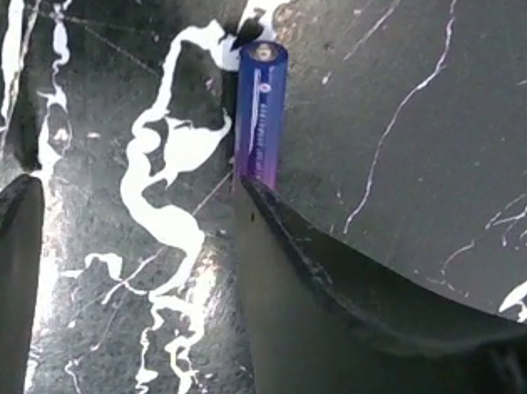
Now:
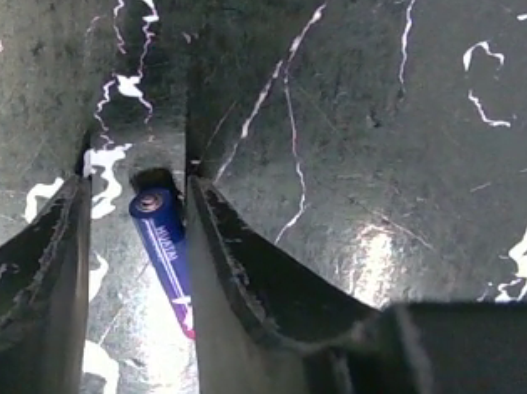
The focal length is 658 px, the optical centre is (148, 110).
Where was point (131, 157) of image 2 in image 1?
[297, 1]
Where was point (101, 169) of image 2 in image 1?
[261, 13]
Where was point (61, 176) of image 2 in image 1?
[217, 18]
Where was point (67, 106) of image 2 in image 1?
out of view
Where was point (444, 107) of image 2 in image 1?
out of view
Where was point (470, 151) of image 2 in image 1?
out of view
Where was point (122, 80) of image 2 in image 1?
out of view
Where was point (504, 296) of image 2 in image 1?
out of view
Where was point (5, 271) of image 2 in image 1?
on the gripper
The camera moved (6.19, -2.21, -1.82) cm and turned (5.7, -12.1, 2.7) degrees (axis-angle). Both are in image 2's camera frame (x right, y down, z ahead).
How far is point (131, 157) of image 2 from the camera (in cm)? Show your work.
In image 1: (297, 1)
Lens distortion: small
Without the rotation = (297, 1) rotated by (-5.7, 12.1, -2.7) degrees = (446, 51)
Parallax in x = 446 - 131 = 315 px
Pixels from centre = 446 - 148 = 298 px
Depth = (focal length * move right - pixels from centre * move ahead) / parallax = (658 * 6.19 - 298 * (-1.82)) / 315 = (4073.02 - (-542.36)) / 315 = 4615.38 / 315 = 14.7 cm
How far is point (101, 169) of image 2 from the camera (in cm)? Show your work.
In image 1: (261, 13)
Lens distortion: small
Without the rotation = (261, 13) rotated by (-5.7, 12.1, -2.7) degrees = (406, 67)
Parallax in x = 406 - 101 = 305 px
Pixels from centre = 406 - 148 = 258 px
Depth = (focal length * move right - pixels from centre * move ahead) / parallax = (658 * 6.19 - 258 * (-1.82)) / 305 = (4073.02 - (-469.56)) / 305 = 4542.58 / 305 = 14.9 cm
